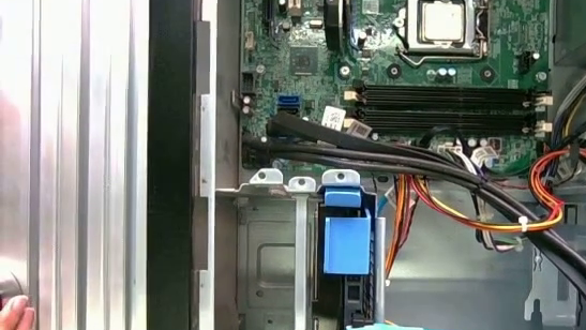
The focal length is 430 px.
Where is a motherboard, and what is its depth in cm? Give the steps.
Location: (379, 45)
Edge pixels: (242, 56), (547, 63)
Apparent size = sqrt((547 - 242)^2 + (63 - 56)^2) = 305 px
Physical size: about 24.3 cm
Depth = focal length * physical size / apparent size = 430 * 24.3 / 305 = 34.3 cm
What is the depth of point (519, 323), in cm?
35.6
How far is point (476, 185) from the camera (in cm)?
27.6
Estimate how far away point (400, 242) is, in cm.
28.9
